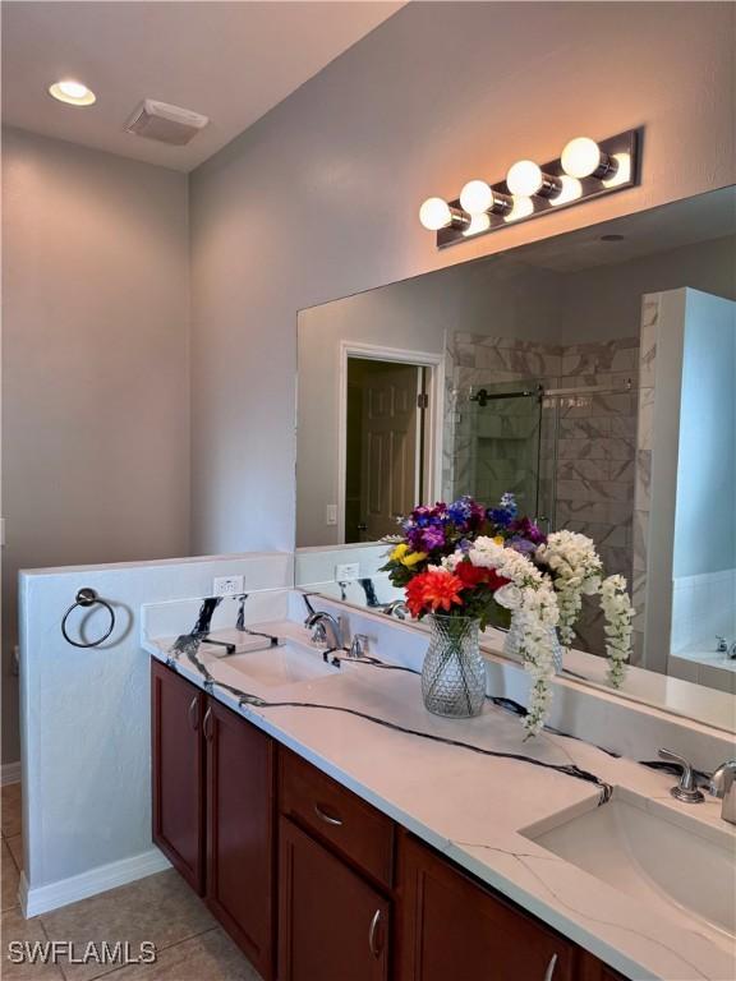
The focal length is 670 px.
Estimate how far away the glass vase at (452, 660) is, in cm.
164.0
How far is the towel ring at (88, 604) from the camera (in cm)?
224.2
